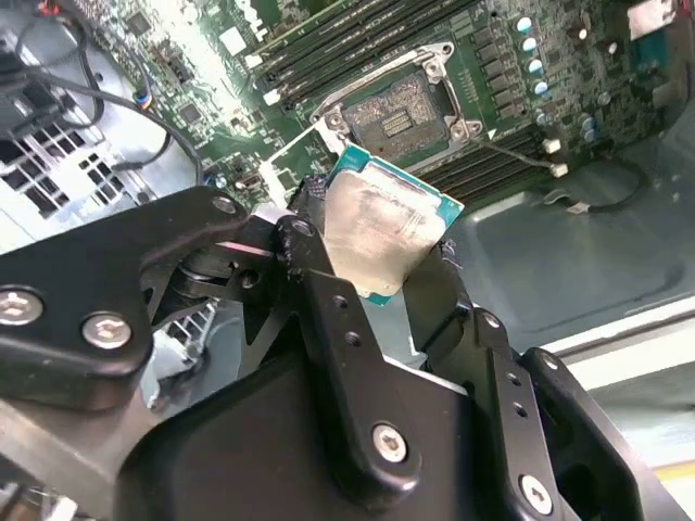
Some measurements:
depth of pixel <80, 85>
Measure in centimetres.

Somewhere near 28.0 centimetres.

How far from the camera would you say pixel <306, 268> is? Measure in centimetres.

Roughly 9.7 centimetres from the viewpoint.

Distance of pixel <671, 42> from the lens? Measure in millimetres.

I'd say 246 millimetres.

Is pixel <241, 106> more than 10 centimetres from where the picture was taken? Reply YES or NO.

YES

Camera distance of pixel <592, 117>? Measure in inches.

11.2 inches from the camera.

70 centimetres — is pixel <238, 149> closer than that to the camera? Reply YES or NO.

YES

